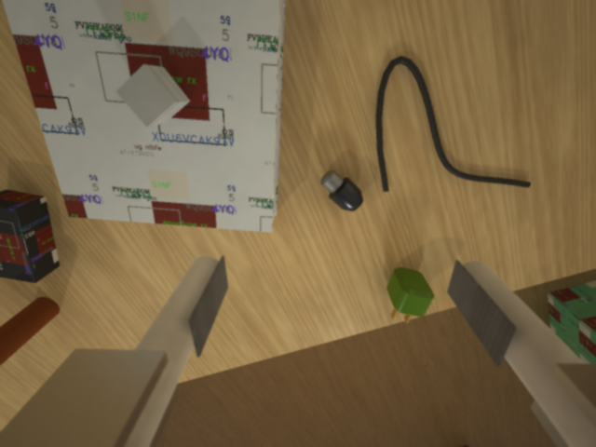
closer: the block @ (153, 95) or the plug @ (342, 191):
block
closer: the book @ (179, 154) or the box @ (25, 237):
book
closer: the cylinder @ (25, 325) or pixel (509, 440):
cylinder @ (25, 325)
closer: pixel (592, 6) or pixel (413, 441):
pixel (592, 6)
